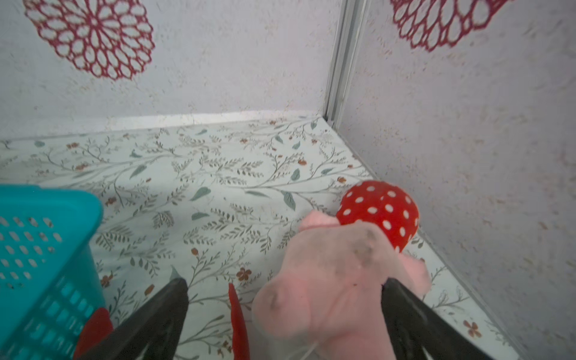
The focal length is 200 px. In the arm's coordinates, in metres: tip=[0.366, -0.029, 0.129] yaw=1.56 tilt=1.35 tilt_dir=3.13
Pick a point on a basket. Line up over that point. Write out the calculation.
Basket: pixel (51, 289)
Spot straight below the gripper: (281, 329)
Error right in the picture: about -0.124 m
Error up in the picture: about 0.007 m
Picture right, in the arm's axes = (cos(yaw), sin(yaw)) = (cos(1.56), sin(1.56)) = (0.011, 1.000)
Picture up, in the arm's axes = (-sin(yaw), cos(yaw)) = (-1.000, 0.011)
Move = error right * picture right + error up * picture up = -0.124 * (0.011, 1.000) + 0.007 * (-1.000, 0.011) = (-0.008, -0.124) m
Target = tip + move = (0.366, -0.029) + (-0.008, -0.124) = (0.358, -0.153) m
Length of the move = sqrt((-0.008)^2 + (-0.124)^2) = 0.124 m
Lined up before moving (within 0.02 m)? 0.124 >= 0.02, so no
